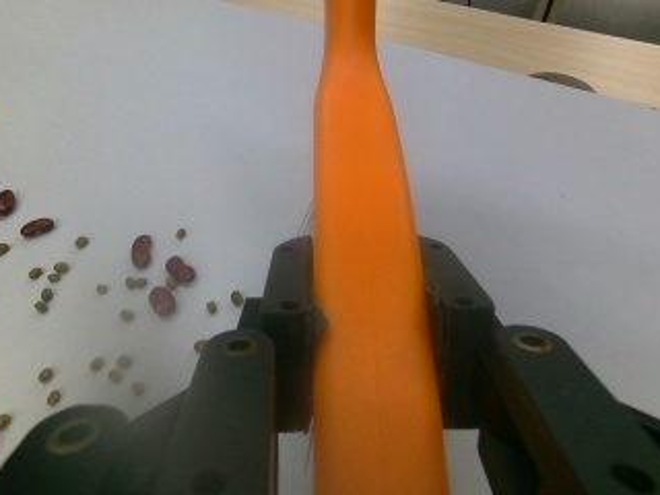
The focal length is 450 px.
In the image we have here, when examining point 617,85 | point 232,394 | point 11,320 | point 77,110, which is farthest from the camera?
point 617,85

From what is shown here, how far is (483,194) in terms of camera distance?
0.686ft

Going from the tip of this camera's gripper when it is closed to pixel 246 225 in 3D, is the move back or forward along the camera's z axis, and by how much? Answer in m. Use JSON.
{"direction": "forward", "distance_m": 0.091}

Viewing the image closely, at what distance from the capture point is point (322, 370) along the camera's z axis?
0.08 metres

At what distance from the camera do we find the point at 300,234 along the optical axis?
0.20 m

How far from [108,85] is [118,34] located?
6.1 centimetres

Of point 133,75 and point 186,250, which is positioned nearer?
point 186,250

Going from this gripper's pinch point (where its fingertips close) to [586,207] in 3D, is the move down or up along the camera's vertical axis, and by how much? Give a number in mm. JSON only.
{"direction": "up", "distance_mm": 24}

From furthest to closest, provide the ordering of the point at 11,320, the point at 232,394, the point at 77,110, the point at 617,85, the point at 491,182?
the point at 617,85 → the point at 77,110 → the point at 491,182 → the point at 11,320 → the point at 232,394

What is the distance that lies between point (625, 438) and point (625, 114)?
241 millimetres

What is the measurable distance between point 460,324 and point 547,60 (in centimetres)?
29.2

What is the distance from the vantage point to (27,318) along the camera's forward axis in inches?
7.05

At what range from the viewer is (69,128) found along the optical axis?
0.25 meters

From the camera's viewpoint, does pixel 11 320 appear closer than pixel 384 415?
No

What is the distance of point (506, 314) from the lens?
0.17 m

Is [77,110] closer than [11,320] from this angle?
No

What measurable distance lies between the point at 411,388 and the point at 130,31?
330 millimetres

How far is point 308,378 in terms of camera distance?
78 millimetres

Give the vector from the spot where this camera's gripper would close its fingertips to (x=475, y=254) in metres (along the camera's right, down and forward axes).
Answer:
(0.056, -0.003, 0.078)

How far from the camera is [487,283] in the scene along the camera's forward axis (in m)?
0.18

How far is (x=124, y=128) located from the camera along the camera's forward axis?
0.812 feet

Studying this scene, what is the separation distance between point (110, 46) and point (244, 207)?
184mm

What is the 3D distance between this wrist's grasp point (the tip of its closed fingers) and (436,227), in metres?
0.10

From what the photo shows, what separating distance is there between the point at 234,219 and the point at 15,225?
0.11 m

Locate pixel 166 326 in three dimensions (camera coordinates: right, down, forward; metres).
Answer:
(-0.065, 0.031, 0.175)

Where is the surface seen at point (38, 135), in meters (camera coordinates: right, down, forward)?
(-0.166, -0.064, 0.248)

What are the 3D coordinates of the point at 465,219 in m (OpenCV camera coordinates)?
(0.060, -0.012, 0.202)
